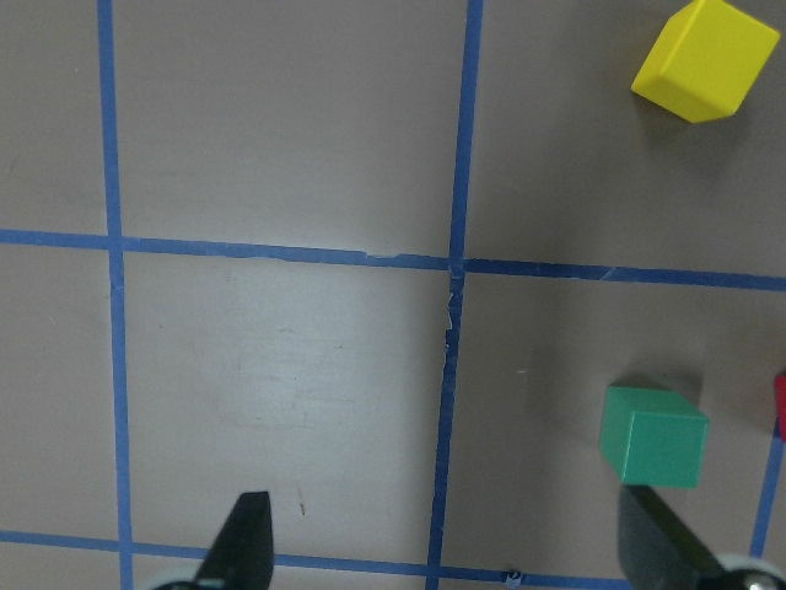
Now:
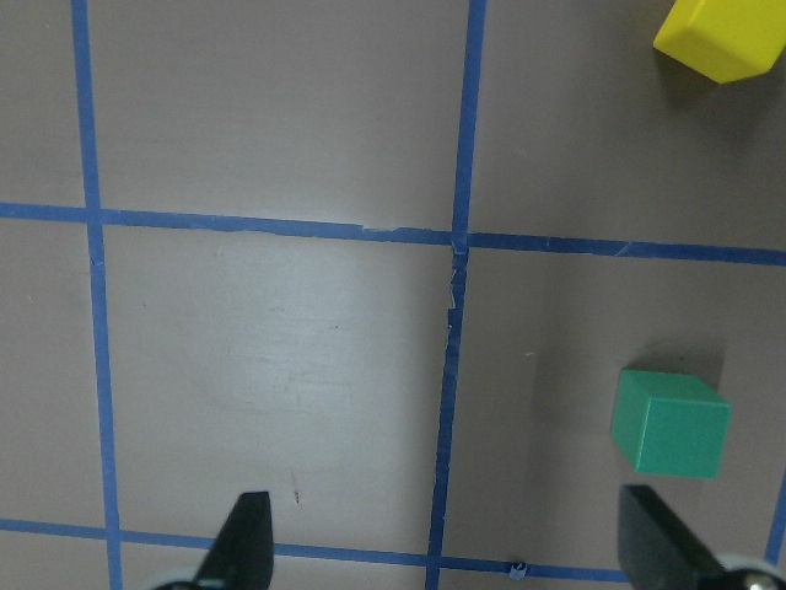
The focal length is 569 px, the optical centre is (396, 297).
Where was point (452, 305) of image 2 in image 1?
[449, 326]
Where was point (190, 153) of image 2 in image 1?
[207, 185]
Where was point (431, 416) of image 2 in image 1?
[430, 430]
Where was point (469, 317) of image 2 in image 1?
[466, 337]
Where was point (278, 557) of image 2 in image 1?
[281, 566]
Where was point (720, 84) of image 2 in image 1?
[692, 123]
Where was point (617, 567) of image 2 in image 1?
[612, 572]
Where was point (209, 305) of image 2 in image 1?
[222, 326]
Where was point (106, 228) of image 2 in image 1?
[126, 254]
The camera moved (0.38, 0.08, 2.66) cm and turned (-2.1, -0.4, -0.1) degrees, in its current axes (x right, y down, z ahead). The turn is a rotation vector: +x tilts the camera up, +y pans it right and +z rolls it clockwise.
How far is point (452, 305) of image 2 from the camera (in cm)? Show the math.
Same point in image 1: (449, 326)
Lens distortion: small
Without the rotation = (449, 326) rotated by (2.1, 0.4, 0.1) degrees = (453, 305)
Shift in x = 453 - 452 = 1 px, too small to triangulate
Depth ≈ 37.3 cm
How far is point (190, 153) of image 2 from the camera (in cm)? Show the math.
Same point in image 1: (207, 185)
Lens distortion: small
Without the rotation = (207, 185) rotated by (2.1, 0.4, 0.1) degrees = (210, 163)
Shift in x = 210 - 190 = 20 px
Pixels from centre = 210 - 396 = -186 px
Depth = (focal length × move right - pixels from centre × move ahead) / shift = (569 × 0.38 - (-186) × 2.66) / 20 = (216.22 - (-494.76)) / 20 = 710.98 / 20 = 35.5 cm
